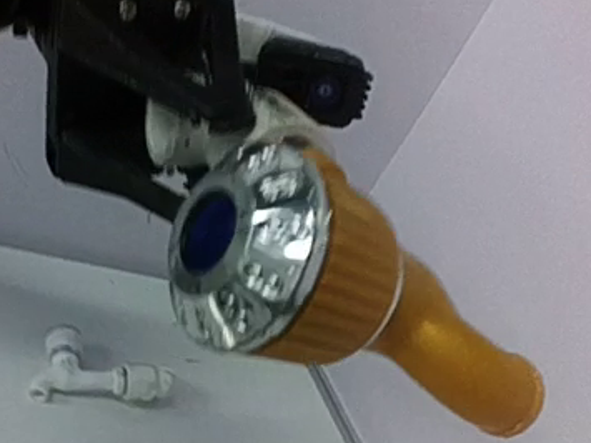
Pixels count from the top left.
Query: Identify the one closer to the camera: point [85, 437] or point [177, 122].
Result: point [177, 122]
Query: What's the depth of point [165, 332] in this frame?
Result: roughly 68.9 cm
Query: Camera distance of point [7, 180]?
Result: roughly 62.9 cm
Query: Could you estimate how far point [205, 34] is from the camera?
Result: roughly 19.8 cm
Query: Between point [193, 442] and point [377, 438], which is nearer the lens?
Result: point [193, 442]
